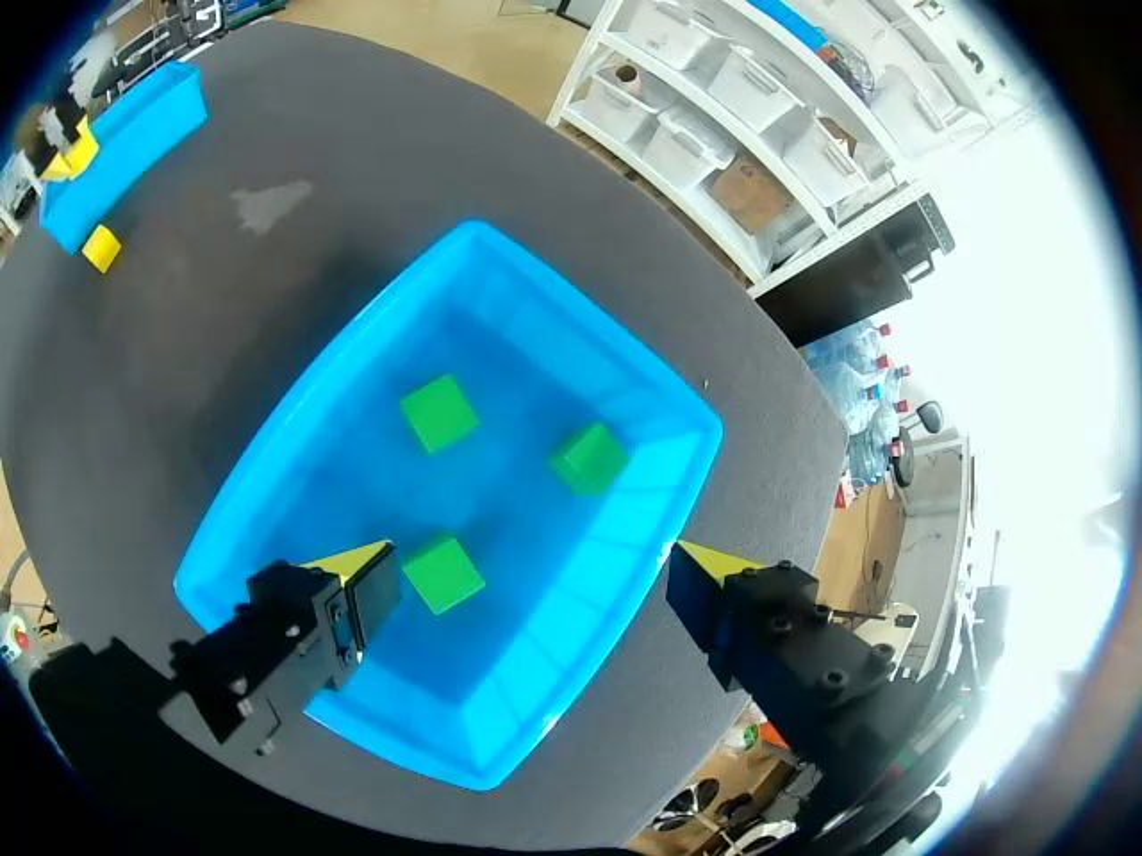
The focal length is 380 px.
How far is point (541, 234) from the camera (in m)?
0.255
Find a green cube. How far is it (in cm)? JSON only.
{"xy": [438, 411], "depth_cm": 17.4}
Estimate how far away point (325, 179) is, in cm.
21.2
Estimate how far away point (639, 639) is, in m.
0.217
